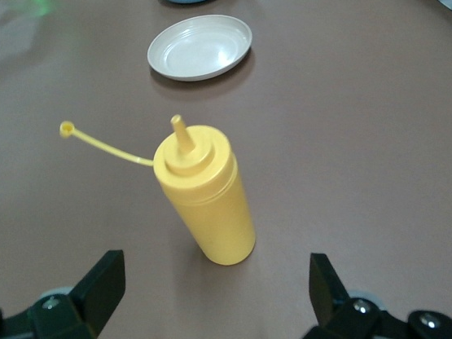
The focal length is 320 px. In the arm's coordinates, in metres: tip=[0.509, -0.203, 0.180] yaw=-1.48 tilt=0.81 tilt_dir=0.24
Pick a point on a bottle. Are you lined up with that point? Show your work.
Bottle: at (195, 169)
Going straight down, the gripper lands at: (257, 323)
Error right in the image: about -0.023 m
Error up in the image: about 0.070 m
Image right, in the arm's axes = (cos(yaw), sin(yaw)) = (cos(-1.48), sin(-1.48)) = (0.091, -0.996)
Image up, in the arm's axes = (-sin(yaw), cos(yaw)) = (0.996, 0.091)
Move = error right * image right + error up * image up = -0.023 * (0.091, -0.996) + 0.070 * (0.996, 0.091) = (0.068, 0.029) m
New position = tip + move = (0.509, -0.203) + (0.068, 0.029) = (0.577, -0.174) m
Distance to move = sqrt(0.068^2 + 0.029^2) = 0.074 m
Lined up (within 0.02 m)? 0.074 >= 0.02, so no
